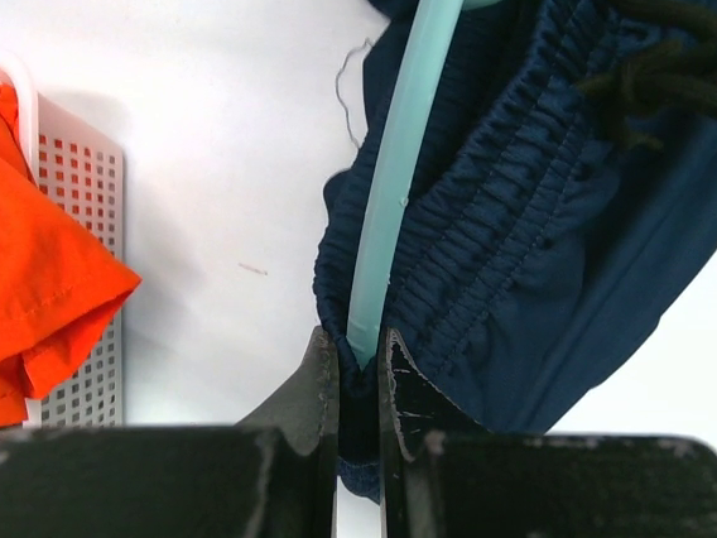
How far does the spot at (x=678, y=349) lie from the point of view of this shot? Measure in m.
Roughly 0.259m.
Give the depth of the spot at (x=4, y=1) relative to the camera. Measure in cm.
Estimated at 45.3cm.
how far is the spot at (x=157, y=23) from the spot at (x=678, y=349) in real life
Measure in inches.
I get 16.7in.
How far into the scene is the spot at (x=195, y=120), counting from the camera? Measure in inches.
The depth is 14.8in.
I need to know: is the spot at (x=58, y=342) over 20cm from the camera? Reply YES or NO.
YES
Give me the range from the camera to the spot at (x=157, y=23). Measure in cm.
38.9cm, roughly.
